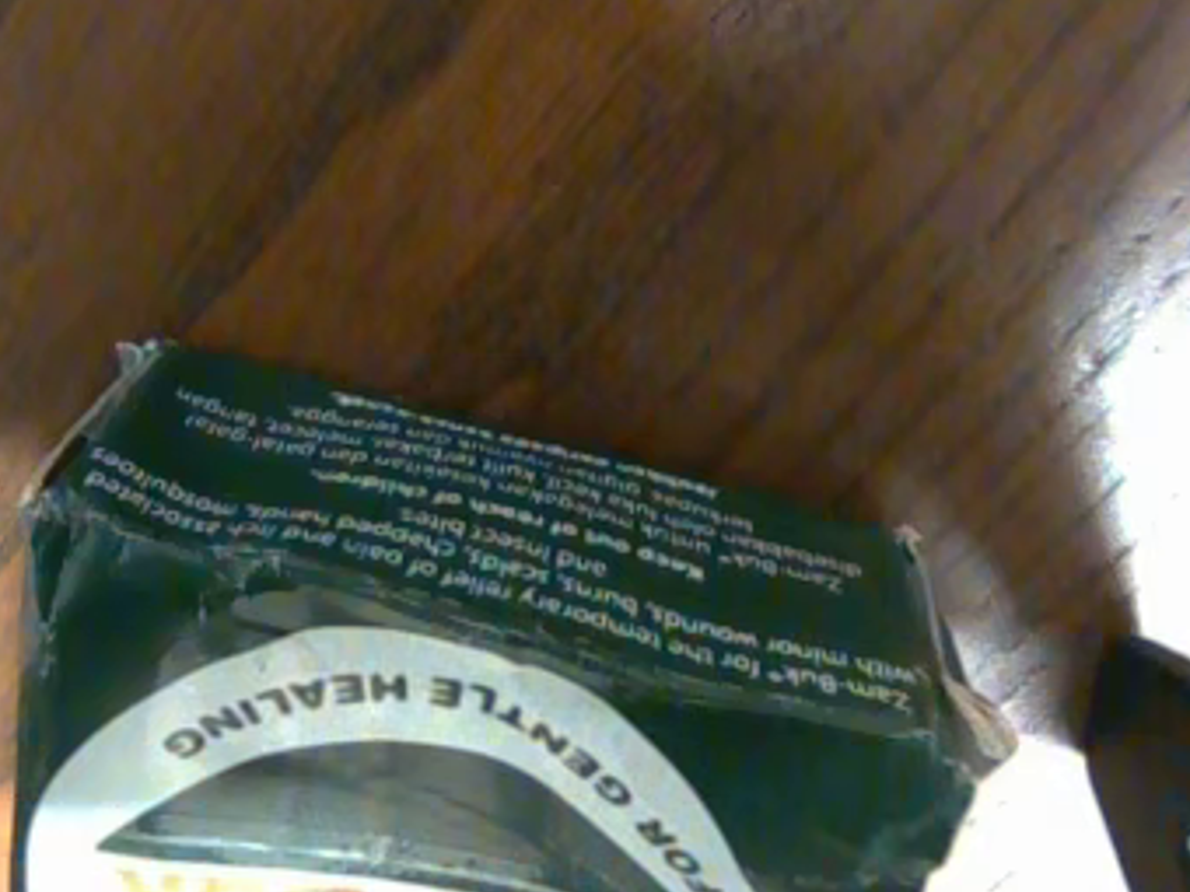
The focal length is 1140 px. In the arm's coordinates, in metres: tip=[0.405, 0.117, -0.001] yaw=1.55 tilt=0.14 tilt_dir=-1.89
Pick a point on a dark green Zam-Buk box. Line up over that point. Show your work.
Dark green Zam-Buk box: pixel (498, 718)
Where the gripper would land: (473, 779)
Gap right in the picture ~ 0.004 m
Gap up in the picture ~ 0.020 m
Picture right, in the arm's axes = (cos(yaw), sin(yaw)) = (cos(1.55), sin(1.55)) = (0.021, 1.000)
Picture up, in the arm's axes = (-sin(yaw), cos(yaw)) = (-1.000, 0.021)
Move = gap right * picture right + gap up * picture up = 0.004 * (0.021, 1.000) + 0.020 * (-1.000, 0.021) = (-0.020, 0.004) m
New position = tip + move = (0.405, 0.117) + (-0.020, 0.004) = (0.385, 0.121) m
Length of the move = sqrt((-0.020)**2 + 0.004**2) = 0.02040 m
Lined up before the move (within 0.02 m)? 0.02040 >= 0.02, so no
